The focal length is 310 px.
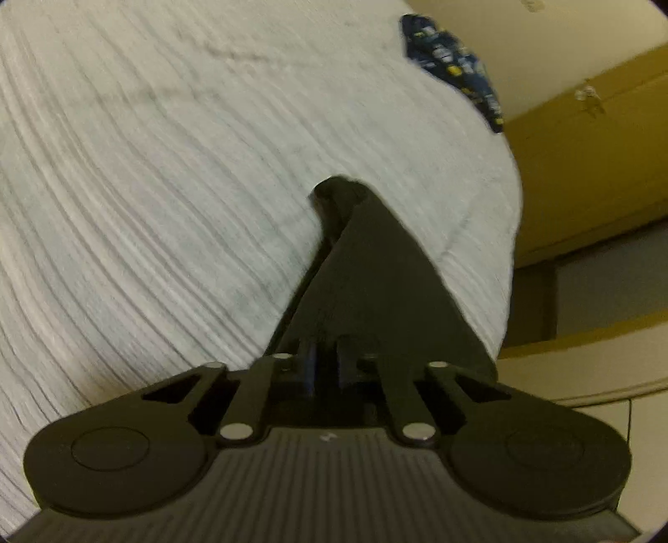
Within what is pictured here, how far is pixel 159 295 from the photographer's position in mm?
173

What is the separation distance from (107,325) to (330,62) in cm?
38.8

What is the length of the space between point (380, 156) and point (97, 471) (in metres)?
0.354

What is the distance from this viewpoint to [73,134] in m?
0.157

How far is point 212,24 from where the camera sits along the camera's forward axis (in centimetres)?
25.2

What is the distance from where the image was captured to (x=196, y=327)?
179mm

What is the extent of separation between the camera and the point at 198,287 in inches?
7.38

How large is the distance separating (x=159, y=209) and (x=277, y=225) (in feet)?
0.288

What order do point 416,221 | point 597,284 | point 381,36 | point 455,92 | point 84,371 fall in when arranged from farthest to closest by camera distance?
point 597,284 → point 455,92 → point 381,36 → point 416,221 → point 84,371

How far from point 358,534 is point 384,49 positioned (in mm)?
622

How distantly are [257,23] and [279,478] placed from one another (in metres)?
0.428

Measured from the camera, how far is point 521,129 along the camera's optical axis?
1249 millimetres

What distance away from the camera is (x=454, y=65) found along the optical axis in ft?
1.712

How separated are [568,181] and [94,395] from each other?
189.3cm

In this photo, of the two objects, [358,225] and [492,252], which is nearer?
[358,225]

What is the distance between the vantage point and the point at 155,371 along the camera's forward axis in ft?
0.516

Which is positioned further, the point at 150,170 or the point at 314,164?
the point at 314,164

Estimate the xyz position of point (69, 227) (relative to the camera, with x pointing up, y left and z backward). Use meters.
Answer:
(0.029, 0.165, -0.150)

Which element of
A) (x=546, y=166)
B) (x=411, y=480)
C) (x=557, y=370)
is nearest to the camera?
(x=411, y=480)

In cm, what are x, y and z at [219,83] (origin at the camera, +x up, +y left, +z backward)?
(17.6, 10.0, -24.2)

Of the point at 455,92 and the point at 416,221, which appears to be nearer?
the point at 416,221

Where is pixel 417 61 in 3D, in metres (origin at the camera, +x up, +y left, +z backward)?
(0.423, -0.182, -0.510)

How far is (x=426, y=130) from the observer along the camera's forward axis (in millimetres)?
424
